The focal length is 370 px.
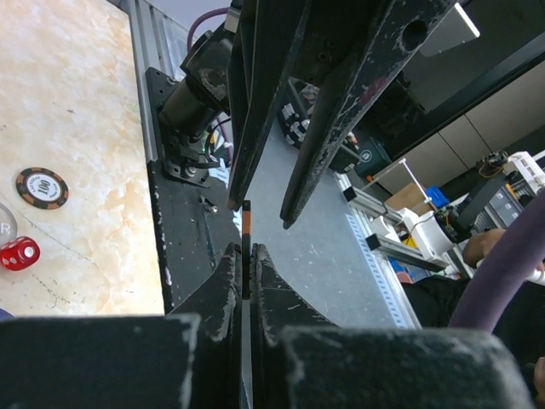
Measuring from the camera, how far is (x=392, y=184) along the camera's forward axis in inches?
139.42

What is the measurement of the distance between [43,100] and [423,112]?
486.2cm

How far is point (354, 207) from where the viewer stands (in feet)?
2.75

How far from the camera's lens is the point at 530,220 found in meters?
0.06

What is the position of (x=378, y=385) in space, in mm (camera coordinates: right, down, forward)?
(9, 15, 31)

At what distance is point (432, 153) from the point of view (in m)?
4.33

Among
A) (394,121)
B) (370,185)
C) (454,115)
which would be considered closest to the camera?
(370,185)

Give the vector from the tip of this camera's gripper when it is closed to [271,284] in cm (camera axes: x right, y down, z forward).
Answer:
(1.0, 0.2, -4.8)

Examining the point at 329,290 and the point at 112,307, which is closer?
the point at 112,307

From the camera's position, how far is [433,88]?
465.8 centimetres

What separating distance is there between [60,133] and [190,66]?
152 mm

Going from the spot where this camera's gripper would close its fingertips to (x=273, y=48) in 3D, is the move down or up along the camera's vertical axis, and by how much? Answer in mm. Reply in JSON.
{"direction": "up", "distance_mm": 72}

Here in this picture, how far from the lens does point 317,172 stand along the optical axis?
140 millimetres

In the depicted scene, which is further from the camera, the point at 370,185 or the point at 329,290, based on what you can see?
the point at 370,185

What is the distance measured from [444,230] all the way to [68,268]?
904 millimetres

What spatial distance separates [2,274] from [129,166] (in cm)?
17.6

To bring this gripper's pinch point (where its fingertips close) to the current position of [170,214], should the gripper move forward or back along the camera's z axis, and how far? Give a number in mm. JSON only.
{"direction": "forward", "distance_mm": 235}

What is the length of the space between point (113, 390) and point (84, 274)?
28.2 cm

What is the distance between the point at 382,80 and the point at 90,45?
44.4 centimetres

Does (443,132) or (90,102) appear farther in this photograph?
(443,132)

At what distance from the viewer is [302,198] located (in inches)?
5.62

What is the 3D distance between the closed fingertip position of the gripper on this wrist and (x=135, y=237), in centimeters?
22.1

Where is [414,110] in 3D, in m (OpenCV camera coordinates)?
(1.774, -1.186, 4.751)

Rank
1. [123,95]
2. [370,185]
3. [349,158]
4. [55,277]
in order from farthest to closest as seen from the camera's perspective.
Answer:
[370,185] → [349,158] → [123,95] → [55,277]

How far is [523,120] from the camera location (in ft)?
13.44

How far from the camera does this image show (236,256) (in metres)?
0.12

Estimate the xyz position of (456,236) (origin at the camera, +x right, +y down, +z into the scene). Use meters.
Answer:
(0.467, 0.081, 0.967)
